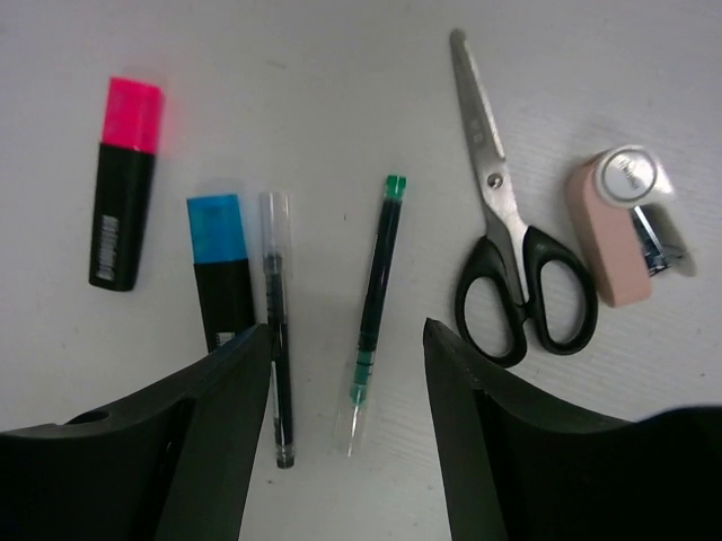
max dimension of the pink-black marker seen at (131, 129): 104mm
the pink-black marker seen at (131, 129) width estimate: 25mm
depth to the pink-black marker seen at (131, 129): 213mm
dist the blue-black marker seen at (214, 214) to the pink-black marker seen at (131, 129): 59mm
